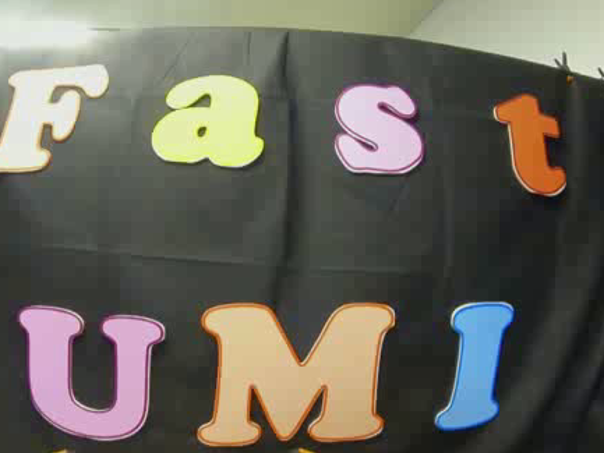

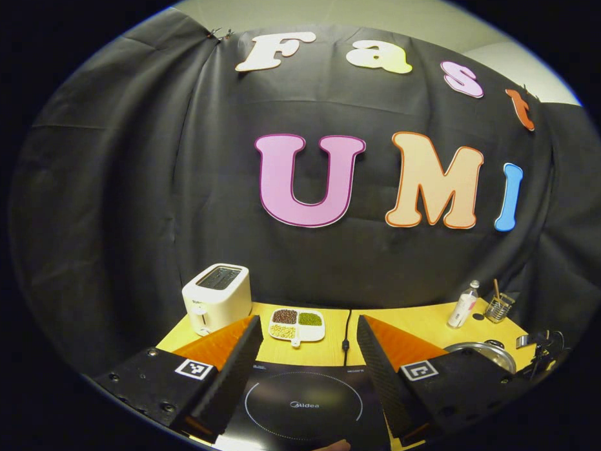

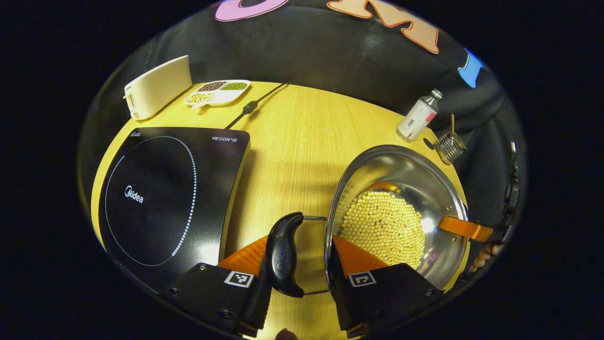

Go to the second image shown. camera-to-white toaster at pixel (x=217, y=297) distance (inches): 16.0
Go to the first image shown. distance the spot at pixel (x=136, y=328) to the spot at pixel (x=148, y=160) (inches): 14.6
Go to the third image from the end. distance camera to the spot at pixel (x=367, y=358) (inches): 30.0
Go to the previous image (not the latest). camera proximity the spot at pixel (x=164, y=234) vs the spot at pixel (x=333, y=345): spot at pixel (x=333, y=345)
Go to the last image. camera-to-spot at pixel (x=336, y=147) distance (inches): 10.3
